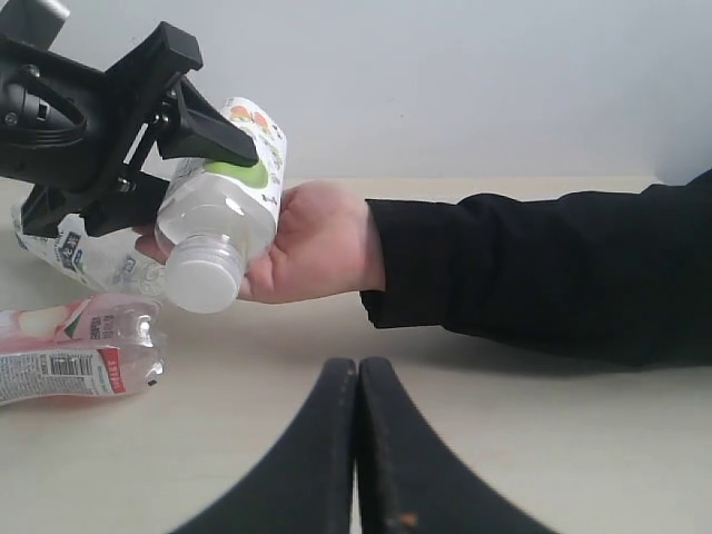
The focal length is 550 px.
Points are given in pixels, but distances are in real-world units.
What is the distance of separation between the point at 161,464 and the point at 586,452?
256 mm

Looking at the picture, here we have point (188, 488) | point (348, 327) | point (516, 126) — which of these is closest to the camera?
point (188, 488)

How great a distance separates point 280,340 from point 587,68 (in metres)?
0.472

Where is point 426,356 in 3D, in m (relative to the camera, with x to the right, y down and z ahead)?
(0.053, 0.083, 0.407)

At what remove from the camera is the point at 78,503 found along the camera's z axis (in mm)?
302

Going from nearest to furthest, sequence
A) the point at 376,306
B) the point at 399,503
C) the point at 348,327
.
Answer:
1. the point at 399,503
2. the point at 376,306
3. the point at 348,327

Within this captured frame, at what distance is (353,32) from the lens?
590 mm

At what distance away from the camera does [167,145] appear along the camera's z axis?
0.265m

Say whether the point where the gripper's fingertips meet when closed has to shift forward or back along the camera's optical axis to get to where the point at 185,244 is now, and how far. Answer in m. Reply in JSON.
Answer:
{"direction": "forward", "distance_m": 0.131}

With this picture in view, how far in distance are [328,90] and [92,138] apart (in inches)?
15.73

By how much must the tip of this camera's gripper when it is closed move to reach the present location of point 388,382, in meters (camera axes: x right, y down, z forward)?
(0.007, -0.006, -0.017)

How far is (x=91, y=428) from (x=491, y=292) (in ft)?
0.856

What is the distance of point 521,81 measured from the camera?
0.632m

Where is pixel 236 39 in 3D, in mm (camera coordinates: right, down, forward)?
(-126, -219, 587)

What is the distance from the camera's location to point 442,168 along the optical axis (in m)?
0.691

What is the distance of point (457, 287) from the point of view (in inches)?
13.02

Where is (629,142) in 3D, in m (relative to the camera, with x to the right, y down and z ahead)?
(0.342, -0.127, 0.689)

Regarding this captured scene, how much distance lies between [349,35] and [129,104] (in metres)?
0.381

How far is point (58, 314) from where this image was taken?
338 mm

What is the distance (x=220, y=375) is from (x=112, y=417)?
7.1cm

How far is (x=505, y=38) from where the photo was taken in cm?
60.3

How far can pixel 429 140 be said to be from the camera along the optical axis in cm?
66.8

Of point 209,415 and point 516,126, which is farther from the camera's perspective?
point 516,126

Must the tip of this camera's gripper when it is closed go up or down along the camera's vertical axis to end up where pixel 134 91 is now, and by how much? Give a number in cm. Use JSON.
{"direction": "up", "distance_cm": 10.4}

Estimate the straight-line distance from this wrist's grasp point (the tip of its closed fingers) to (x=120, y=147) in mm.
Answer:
197

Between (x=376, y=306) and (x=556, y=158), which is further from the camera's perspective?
(x=556, y=158)

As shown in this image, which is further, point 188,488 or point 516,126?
point 516,126
